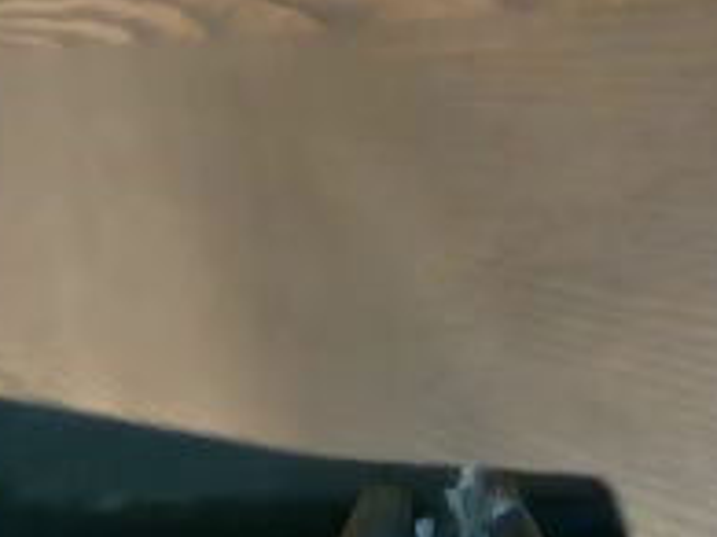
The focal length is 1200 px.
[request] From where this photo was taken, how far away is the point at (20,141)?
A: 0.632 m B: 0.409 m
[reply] A
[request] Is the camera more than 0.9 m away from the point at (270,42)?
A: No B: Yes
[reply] A
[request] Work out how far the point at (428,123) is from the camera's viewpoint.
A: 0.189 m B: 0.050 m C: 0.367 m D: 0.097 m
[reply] C
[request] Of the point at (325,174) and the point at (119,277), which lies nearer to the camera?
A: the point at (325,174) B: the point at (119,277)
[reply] A
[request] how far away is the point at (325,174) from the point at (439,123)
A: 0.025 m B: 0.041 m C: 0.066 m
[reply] C
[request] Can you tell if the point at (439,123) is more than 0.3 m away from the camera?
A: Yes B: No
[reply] A
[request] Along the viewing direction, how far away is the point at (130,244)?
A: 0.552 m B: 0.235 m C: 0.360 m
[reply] A
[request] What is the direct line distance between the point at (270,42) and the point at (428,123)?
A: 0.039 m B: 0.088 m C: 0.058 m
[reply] B
